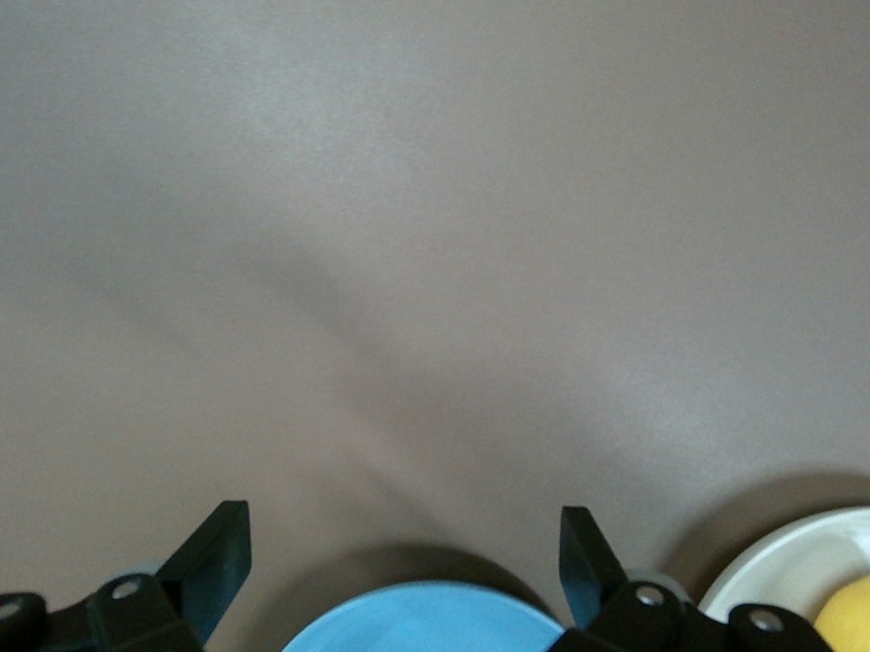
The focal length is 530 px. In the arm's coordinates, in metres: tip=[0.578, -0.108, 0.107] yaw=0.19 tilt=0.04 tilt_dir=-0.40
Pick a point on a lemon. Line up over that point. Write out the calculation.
Lemon: pixel (844, 618)
Spot straight below the gripper: (413, 426)
Offset right in the image: about 0.216 m
Offset up in the image: about -0.099 m
Image right, in the arm's axes = (cos(yaw), sin(yaw)) = (cos(0.19), sin(0.19)) = (0.982, 0.189)
Image up, in the arm's axes = (-sin(yaw), cos(yaw)) = (-0.189, 0.982)
Move = offset right * image right + offset up * image up = 0.216 * (0.982, 0.189) + (-0.099) * (-0.189, 0.982) = (0.231, -0.056) m
Target = tip + move = (0.578, -0.108) + (0.231, -0.056) = (0.809, -0.164) m
Length of the move = sqrt(0.231^2 + (-0.056)^2) = 0.238 m
Lined up already (within 0.02 m)? 0.238 >= 0.02, so no
